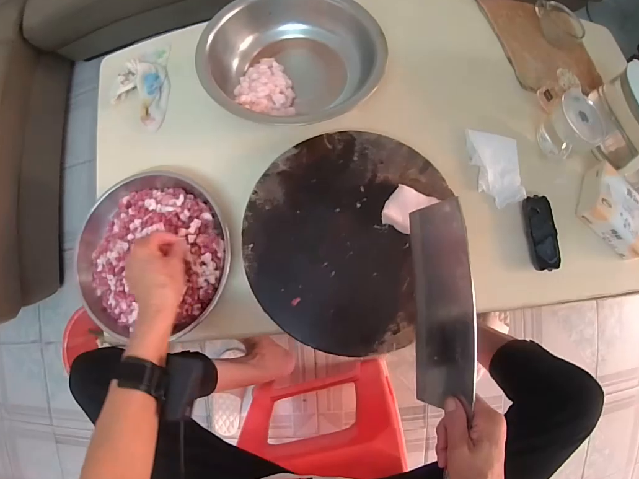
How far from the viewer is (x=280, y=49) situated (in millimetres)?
614

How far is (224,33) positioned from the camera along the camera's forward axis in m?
0.549

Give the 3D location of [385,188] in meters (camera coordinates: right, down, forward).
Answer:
(0.094, -0.073, 0.532)

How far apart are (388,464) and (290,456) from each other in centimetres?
14.9

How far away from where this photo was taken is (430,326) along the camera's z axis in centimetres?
40.0

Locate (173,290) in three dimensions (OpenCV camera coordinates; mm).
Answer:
(-169, 57, 417)

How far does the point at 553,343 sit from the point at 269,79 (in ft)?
3.420

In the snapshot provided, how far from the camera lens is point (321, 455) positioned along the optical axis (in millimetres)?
494

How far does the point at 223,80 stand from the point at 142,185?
219 mm

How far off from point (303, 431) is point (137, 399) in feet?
2.450

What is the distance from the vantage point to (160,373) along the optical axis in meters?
0.360

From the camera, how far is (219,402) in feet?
3.135

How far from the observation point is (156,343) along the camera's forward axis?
37.6cm

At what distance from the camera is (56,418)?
96.5cm

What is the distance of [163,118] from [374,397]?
63.3 centimetres

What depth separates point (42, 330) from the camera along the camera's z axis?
102.0 cm

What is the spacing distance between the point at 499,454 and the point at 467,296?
0.153 m

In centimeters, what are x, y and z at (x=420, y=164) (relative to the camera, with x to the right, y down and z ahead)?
(14.8, -11.0, 53.5)
